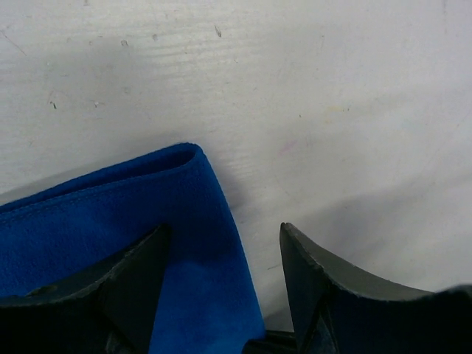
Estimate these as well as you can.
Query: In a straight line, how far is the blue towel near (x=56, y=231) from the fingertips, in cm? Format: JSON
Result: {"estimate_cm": 7.8}
